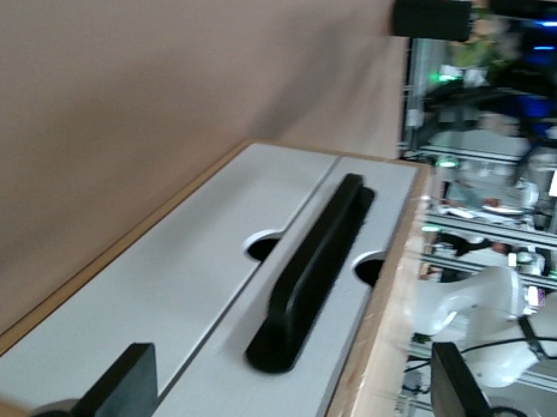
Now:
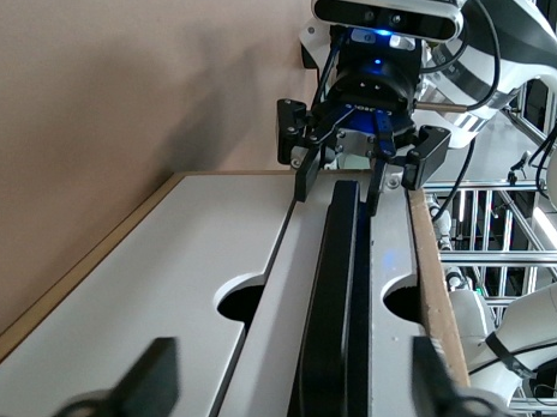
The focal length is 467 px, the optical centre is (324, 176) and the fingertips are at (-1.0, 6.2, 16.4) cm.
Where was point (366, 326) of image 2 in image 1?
[332, 280]
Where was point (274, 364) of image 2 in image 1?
[268, 291]
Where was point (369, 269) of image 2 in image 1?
[353, 241]
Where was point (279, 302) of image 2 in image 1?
[284, 253]
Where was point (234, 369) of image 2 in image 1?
[243, 289]
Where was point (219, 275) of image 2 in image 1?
[251, 227]
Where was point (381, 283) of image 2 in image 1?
[357, 253]
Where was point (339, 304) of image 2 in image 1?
[305, 260]
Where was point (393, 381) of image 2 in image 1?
[335, 317]
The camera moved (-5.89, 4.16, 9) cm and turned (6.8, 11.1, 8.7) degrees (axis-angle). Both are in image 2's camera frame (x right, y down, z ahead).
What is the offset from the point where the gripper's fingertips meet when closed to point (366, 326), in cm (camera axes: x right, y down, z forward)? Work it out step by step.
Match in image 1: (332, 280)
Lens distortion: small
With the camera's turn undone = (332, 280) rotated by (-6.8, -11.1, -8.7) degrees = (261, 346)
Disparity in x = 261 - 366 = -105 px
Pixels from centre = 261 - 324 = -63 px
Depth = (focal length * move right - pixels from centre * move ahead) / disparity = (467 * (-5.89) - (-63) * 9) / (-105) = (-2750.63 - (-567)) / (-105) = -2183.63 / (-105) = 20.8 cm
Right of the camera = (x - centre x) * depth / focal length = (366 - 324) * 20.8 / 467 = 1.9 cm
Down from the camera = (y - centre y) * depth / focal length = (326 - 176) * 20.8 / 467 = 6.7 cm
From the fingertips = (right, down, depth) - fingertips = (1.9, 6.7, 20.8) - (-1.0, 6.2, 16.4) = (2.9, 0.5, 4.4) cm
Would closing now pinch that exact spot? no
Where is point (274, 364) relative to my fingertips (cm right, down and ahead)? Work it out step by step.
Match in image 1: (268, 291)
Lens distortion: small
With the camera's turn undone = (268, 291) rotated by (-6.8, -11.1, -8.7) degrees = (193, 373)
Disparity in x = 193 - 274 = -81 px
Pixels from centre = 193 - 324 = -131 px
Depth = (focal length * move right - pixels from centre * move ahead) / disparity = (467 * (-5.89) - (-131) * 9) / (-81) = (-2750.63 - (-1179)) / (-81) = -1571.63 / (-81) = 19.4 cm
Right of the camera = (x - centre x) * depth / focal length = (274 - 324) * 19.4 / 467 = -2.1 cm
Down from the camera = (y - centre y) * depth / focal length = (364 - 176) * 19.4 / 467 = 7.8 cm
From the fingertips = (right, down, depth) - fingertips = (-2.1, 7.8, 19.4) - (-1.0, 6.2, 16.4) = (-1.1, 1.6, 3.0) cm
Would closing now pinch that exact spot? no
